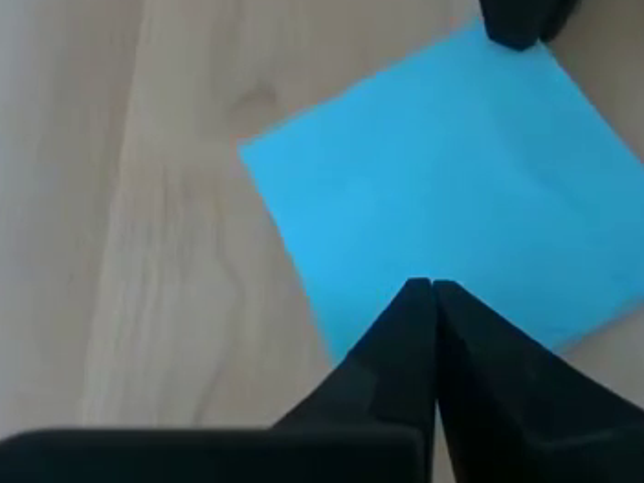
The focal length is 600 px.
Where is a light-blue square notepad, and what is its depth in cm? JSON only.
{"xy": [455, 175], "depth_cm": 13.2}
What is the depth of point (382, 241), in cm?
13.3
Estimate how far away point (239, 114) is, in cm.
15.7
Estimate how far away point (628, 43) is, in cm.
13.5
